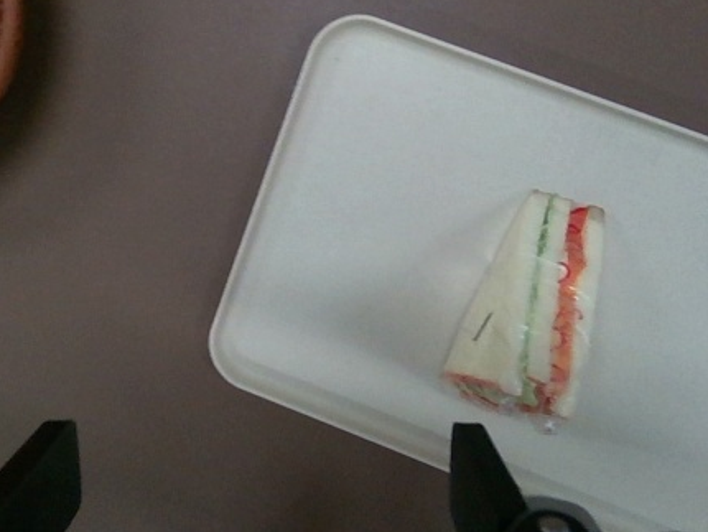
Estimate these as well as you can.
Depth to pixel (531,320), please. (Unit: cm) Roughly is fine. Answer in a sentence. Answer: The range from the camera to pixel (531,320) is 36 cm.
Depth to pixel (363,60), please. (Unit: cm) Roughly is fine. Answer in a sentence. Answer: The range from the camera to pixel (363,60) is 41 cm.
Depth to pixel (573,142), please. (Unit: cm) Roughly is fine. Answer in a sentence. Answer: The range from the camera to pixel (573,142) is 41 cm.
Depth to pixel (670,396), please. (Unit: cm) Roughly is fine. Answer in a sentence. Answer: The range from the camera to pixel (670,396) is 43 cm.
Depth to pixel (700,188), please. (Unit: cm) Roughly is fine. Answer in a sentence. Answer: The range from the camera to pixel (700,188) is 41 cm.
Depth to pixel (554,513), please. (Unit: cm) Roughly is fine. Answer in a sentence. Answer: The range from the camera to pixel (554,513) is 11 cm.
